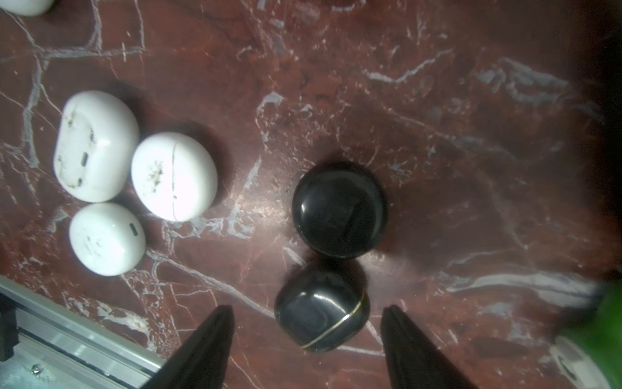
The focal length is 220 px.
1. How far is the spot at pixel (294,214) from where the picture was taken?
It's roughly 11.4 cm from the lens.
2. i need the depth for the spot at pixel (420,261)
I'd say 12.5 cm.
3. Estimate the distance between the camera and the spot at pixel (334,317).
I'd estimate 11.9 cm.
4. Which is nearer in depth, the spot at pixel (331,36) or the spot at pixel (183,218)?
That's the spot at pixel (331,36).
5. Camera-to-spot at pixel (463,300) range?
Estimated at 12.5 cm.
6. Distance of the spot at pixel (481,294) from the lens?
12.2 cm from the camera.
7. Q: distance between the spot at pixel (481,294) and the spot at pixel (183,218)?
Around 17.4 cm, point to point.
